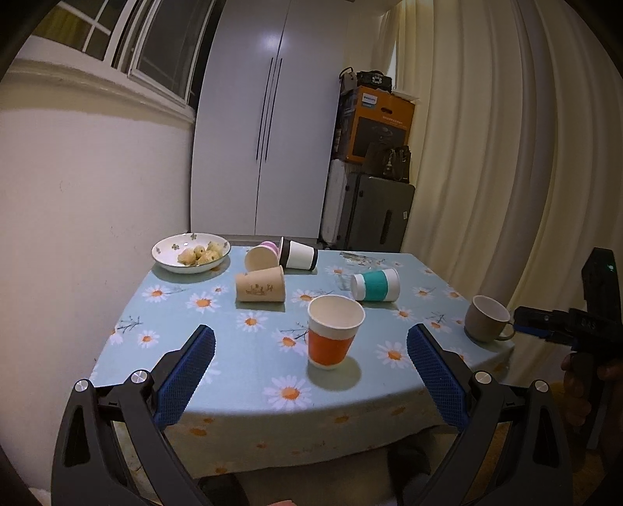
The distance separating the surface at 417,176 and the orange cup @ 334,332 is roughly 139 centimetres.
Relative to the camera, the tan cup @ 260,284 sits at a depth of 41 centimetres.
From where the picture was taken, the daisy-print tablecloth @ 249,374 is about 29 centimetres away.
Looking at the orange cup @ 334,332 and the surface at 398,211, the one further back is the surface at 398,211.
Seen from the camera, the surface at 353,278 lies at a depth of 50 centimetres.
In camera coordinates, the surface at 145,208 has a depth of 88 centimetres.
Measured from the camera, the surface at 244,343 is 34 centimetres away.
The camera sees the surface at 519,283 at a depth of 72 centimetres.
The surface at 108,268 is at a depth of 60 centimetres.
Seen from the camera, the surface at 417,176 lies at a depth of 135 centimetres.
